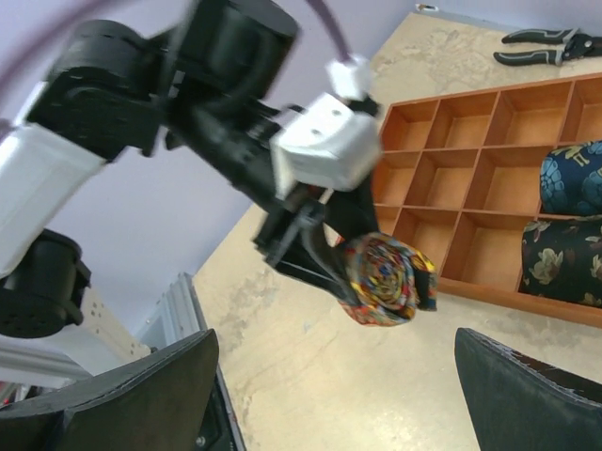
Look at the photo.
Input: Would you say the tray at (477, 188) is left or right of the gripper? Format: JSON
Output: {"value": "right"}
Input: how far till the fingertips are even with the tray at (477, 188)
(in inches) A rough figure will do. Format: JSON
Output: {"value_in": 12}
